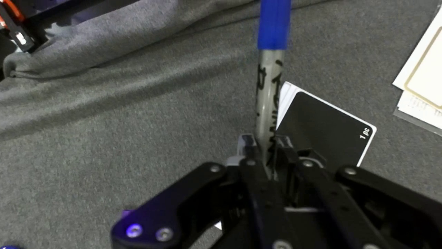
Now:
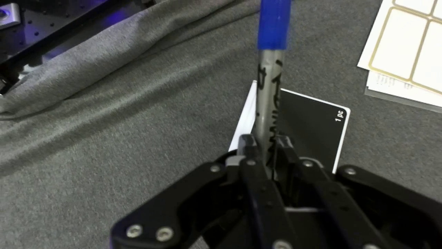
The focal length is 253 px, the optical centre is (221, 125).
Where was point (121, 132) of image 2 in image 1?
[144, 111]
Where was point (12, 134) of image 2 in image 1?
[35, 94]
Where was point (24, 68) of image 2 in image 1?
[52, 27]
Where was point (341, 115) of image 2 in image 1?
[366, 133]
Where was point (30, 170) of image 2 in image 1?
[51, 133]
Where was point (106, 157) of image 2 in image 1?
[127, 133]
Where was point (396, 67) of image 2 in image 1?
[431, 92]
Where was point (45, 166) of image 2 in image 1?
[65, 131]
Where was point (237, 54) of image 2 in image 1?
hidden
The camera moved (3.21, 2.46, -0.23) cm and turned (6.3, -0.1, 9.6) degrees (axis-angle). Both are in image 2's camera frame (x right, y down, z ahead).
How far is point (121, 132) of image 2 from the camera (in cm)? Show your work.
Match in image 1: (144, 111)
Lens distortion: small
Without the rotation = (144, 111) rotated by (-6.3, 0.1, -9.6) degrees = (145, 152)
Disparity in x = 145 - 121 = 24 px
Pixels from centre = 145 - 221 = -76 px
Depth = (focal length × move right - pixels from centre × move ahead) / disparity = (253 × 3.21 - (-76) × (-0.23)) / 24 = (812.13 - 17.48) / 24 = 794.65 / 24 = 33.1 cm
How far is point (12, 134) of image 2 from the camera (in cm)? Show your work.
Match in image 1: (35, 94)
Lens distortion: small
Without the rotation = (35, 94) rotated by (-6.3, 0.1, -9.6) degrees = (36, 153)
Disparity in x = 36 - 12 = 24 px
Pixels from centre = 36 - 221 = -185 px
Depth = (focal length × move right - pixels from centre × move ahead) / disparity = (253 × 3.21 - (-185) × (-0.23)) / 24 = (812.13 - 42.55) / 24 = 769.58 / 24 = 32.1 cm
